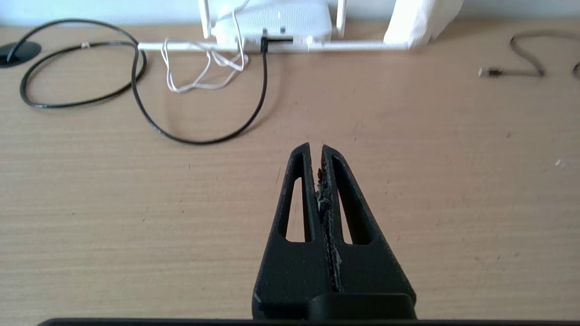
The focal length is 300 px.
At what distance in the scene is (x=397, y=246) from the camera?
308 mm

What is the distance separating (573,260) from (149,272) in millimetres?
427

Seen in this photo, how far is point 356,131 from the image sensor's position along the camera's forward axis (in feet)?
1.31

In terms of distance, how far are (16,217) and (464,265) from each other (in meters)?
0.49

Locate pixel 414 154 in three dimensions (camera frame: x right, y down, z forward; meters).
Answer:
(0.162, -0.017, 0.380)

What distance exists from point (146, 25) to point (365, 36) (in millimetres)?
416

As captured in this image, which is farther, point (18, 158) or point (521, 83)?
point (521, 83)

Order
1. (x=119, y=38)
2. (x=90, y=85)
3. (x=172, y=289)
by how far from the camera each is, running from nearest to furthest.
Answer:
1. (x=172, y=289)
2. (x=90, y=85)
3. (x=119, y=38)

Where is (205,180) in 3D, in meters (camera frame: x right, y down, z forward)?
(-0.102, 0.016, 0.352)

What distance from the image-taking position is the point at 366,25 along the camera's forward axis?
1.842ft

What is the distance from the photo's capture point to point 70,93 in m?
0.44

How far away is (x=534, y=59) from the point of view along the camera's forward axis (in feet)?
1.63

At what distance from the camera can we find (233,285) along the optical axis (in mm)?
280

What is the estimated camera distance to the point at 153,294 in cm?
27.5

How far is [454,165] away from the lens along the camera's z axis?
14.50 inches

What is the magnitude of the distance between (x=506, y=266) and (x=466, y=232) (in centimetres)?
4.7

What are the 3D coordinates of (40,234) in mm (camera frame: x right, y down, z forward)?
(-269, 73, 313)

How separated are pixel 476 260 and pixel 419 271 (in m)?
0.06

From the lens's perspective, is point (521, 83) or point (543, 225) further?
point (521, 83)

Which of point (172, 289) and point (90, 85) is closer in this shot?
point (172, 289)

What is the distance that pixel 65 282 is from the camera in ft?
0.93

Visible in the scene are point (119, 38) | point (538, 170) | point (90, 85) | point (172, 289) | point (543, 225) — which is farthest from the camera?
point (119, 38)

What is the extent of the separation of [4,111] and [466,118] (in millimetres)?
667
